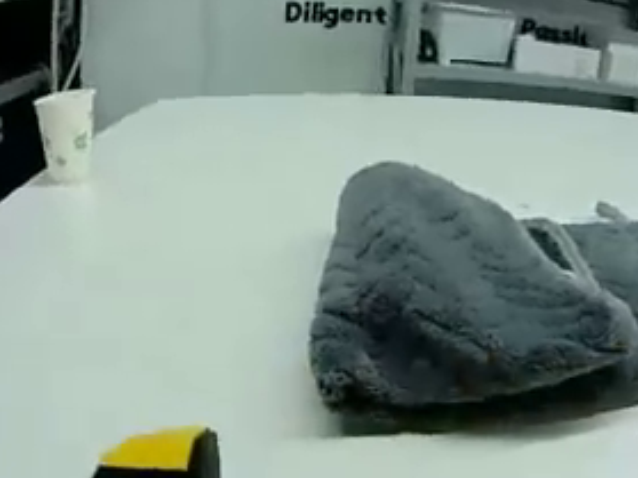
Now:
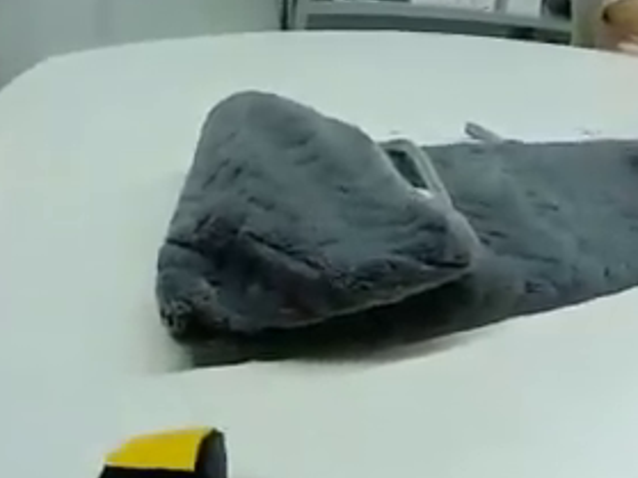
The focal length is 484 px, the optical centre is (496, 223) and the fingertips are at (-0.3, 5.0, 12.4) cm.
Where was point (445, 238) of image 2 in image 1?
[609, 325]
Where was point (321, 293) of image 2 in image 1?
[488, 374]
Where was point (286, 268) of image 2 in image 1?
[456, 348]
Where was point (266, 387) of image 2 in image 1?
[419, 459]
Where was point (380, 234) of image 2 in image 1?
[540, 316]
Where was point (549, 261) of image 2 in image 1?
out of view
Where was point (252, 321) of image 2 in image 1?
[414, 396]
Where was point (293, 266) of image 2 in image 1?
[463, 346]
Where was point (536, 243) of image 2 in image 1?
out of view
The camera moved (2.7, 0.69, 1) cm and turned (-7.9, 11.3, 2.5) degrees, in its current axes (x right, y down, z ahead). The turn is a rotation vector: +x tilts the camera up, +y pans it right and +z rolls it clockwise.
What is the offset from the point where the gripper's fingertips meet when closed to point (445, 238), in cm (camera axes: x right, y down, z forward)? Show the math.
Match in image 1: (609, 325)
Lens distortion: small
With the camera's turn undone = (609, 325) rotated by (7.9, -11.3, -2.5) degrees = (513, 252)
Shift in x = 513 - 445 = 68 px
Pixels from centre = 513 - 496 = 17 px
Depth = (focal length · move right - pixels from centre · move ahead) / shift = (484 · 2.7 - 17 · 1) / 68 = (1306.8 - 17) / 68 = 1289.8 / 68 = 19.0 cm
Right of the camera = (x - centre x) · depth / focal length = (445 - 496) · 19.0 / 484 = -2.0 cm
Down from the camera = (y - centre y) · depth / focal length = (238 - 223) · 19.0 / 484 = 0.6 cm
Offset = (right, down, depth) - fingertips = (-2.0, 0.6, 19.0) - (-0.3, 5.0, 12.4) = (-1.7, -4.4, 6.6) cm
Is that point where the fingertips would close? no
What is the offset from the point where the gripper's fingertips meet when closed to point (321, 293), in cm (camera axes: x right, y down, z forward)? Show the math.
Match in image 1: (488, 374)
Lens distortion: too large to triangulate
Depth ≈ 16.4 cm
Right of the camera ≈ -6.3 cm
Down from the camera ≈ 2.5 cm
Offset = (right, down, depth) - fingertips = (-6.3, 2.5, 16.4) - (-0.3, 5.0, 12.4) = (-6.0, -2.5, 4.0) cm
Is that point where the fingertips would close? no
